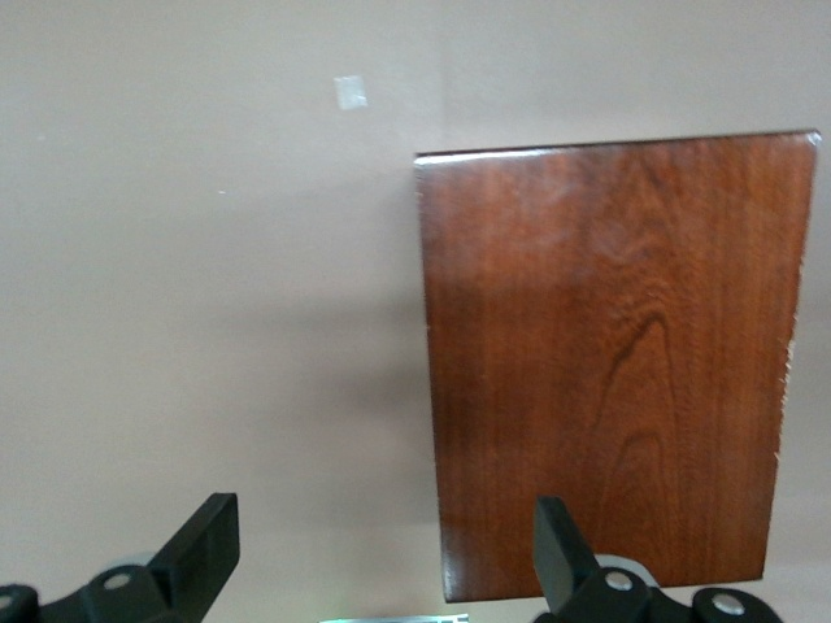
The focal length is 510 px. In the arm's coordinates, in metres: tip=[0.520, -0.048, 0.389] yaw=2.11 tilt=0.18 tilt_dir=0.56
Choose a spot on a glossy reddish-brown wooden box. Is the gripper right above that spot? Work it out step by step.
Glossy reddish-brown wooden box: at (610, 284)
Spot straight below the gripper: (408, 277)
Gap right in the image: about 0.141 m
Gap up in the image: about 0.032 m
Image right, in the arm's axes = (cos(yaw), sin(yaw)) = (cos(2.11), sin(2.11)) = (-0.513, 0.858)
Image up, in the arm's axes = (-sin(yaw), cos(yaw)) = (-0.858, -0.513)
Move = gap right * image right + gap up * image up = 0.141 * (-0.513, 0.858) + 0.032 * (-0.858, -0.513) = (-0.100, 0.105) m
New position = tip + move = (0.520, -0.048) + (-0.100, 0.105) = (0.420, 0.057) m
Distance to move = sqrt((-0.100)^2 + 0.105^2) = 0.145 m
Lined up (within 0.02 m)? 0.145 >= 0.02, so no
